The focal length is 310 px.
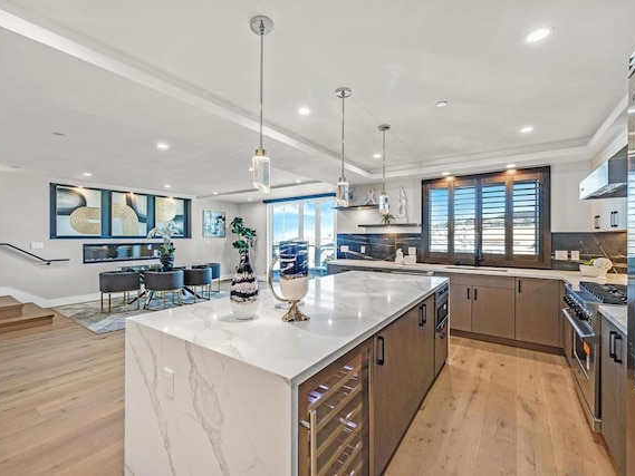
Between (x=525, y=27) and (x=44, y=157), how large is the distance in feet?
19.1

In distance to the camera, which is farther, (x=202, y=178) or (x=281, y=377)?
(x=202, y=178)

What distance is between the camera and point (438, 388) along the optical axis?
2.79 metres

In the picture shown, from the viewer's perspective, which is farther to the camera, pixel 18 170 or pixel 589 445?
pixel 18 170

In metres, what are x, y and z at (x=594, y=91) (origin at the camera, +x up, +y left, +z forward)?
(1.15, -2.18, 2.49)

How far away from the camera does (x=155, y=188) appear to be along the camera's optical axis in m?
7.30

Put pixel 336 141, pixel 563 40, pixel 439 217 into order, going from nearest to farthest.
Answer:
pixel 563 40
pixel 336 141
pixel 439 217

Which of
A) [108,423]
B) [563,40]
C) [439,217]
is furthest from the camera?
[439,217]

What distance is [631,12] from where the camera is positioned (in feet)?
5.34

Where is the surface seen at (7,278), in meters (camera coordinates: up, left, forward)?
(-0.72, 5.54, 5.38)

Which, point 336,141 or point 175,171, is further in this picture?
point 175,171

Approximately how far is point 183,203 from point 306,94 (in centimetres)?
687

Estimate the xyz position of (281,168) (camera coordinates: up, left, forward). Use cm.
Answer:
(99, 51, 439)

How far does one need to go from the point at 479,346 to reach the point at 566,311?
1242mm

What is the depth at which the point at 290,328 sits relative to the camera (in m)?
1.50

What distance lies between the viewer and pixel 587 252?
3967 mm

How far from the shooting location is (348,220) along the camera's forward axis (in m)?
5.77

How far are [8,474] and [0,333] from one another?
3650mm

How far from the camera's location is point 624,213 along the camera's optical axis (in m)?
3.17

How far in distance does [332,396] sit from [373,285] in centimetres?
154

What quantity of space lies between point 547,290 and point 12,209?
845 centimetres

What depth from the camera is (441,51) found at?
1.96 m

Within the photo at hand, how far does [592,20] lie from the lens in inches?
66.6
